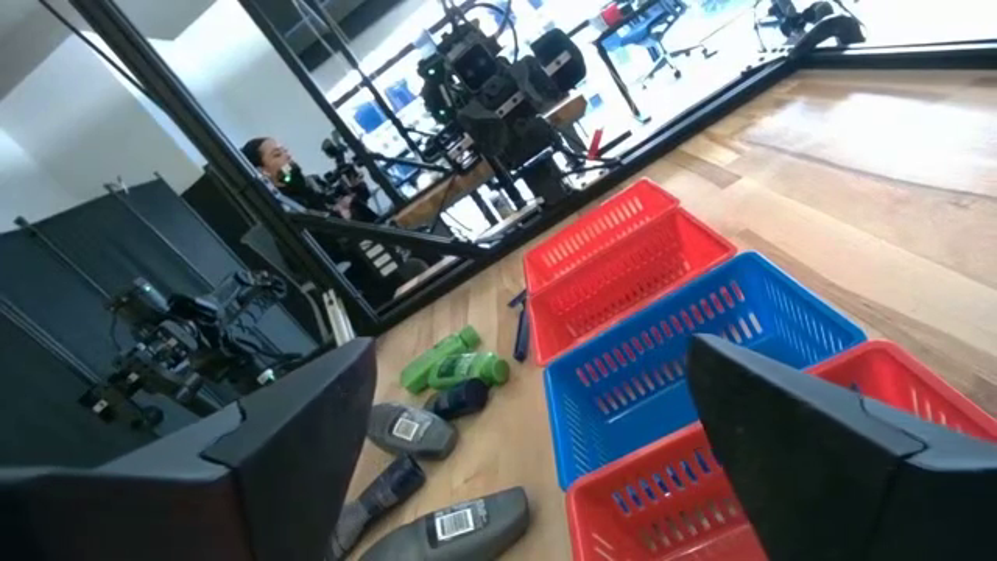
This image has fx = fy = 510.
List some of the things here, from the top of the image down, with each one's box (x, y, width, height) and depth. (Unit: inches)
blue office chair: [603, 0, 84, 79], 158.5 in
red plastic basket: [523, 179, 212, 186], 17.0 in
blue plastic basket: [545, 252, 321, 237], 13.5 in
green bottle: [400, 326, 80, 68], 21.7 in
red plastic basket: [567, 341, 430, 220], 9.1 in
green bottle: [428, 352, 81, 38], 18.5 in
dark gray bottle: [368, 402, 90, 58], 17.7 in
dark gray bottle: [360, 486, 170, 75], 12.0 in

